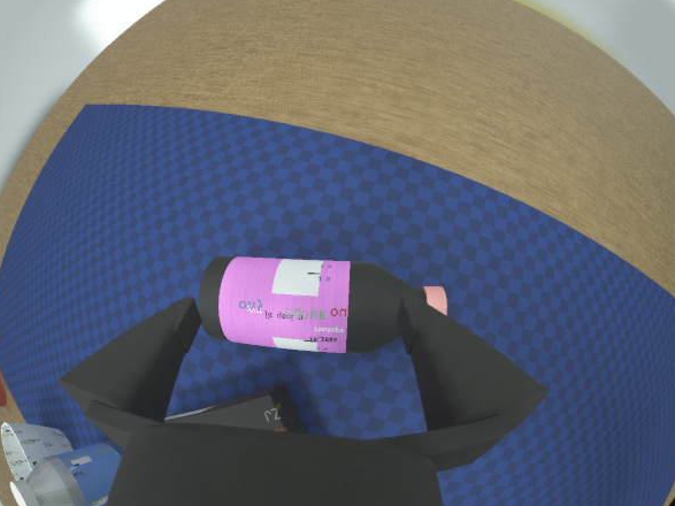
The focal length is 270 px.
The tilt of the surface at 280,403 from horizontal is 89 degrees.
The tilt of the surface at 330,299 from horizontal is 2 degrees.
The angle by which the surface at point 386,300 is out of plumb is 60 degrees.
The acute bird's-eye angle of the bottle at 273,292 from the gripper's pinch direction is 5 degrees.
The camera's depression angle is 73 degrees.
